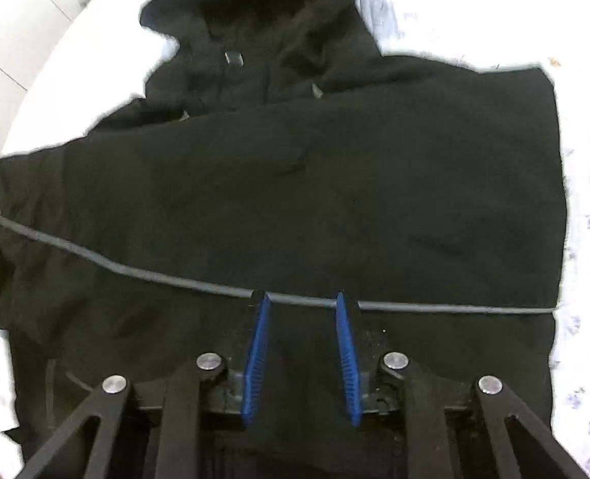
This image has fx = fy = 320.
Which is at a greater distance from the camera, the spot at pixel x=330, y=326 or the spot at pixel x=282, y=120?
The spot at pixel x=282, y=120

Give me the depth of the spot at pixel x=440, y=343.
About 154 mm

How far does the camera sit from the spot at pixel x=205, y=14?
About 289 mm

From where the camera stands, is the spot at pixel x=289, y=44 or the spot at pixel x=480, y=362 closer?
The spot at pixel x=480, y=362

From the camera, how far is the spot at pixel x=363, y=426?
About 69 mm

